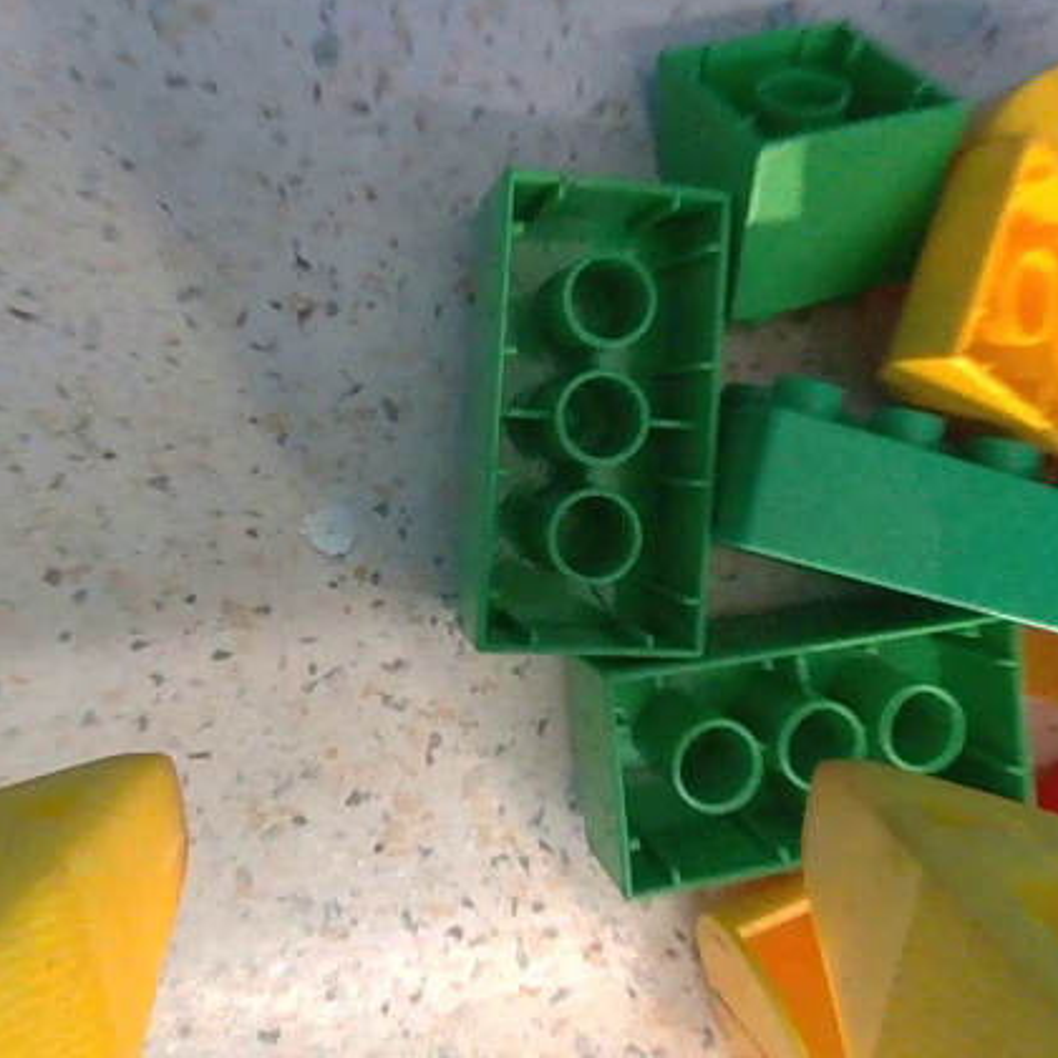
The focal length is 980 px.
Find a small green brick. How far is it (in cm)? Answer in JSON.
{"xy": [877, 505], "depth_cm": 12.8}
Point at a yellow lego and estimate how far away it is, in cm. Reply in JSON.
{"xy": [1046, 328], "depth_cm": 13.5}
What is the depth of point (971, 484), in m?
0.131
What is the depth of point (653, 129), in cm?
15.4
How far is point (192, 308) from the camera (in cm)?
14.3
